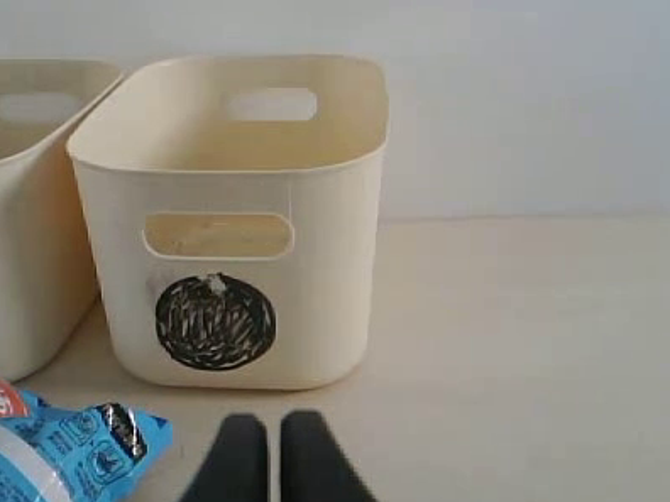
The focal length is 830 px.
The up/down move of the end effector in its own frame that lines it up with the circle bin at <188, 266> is 93 mm down.
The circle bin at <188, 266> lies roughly 329 mm from the fingertips.
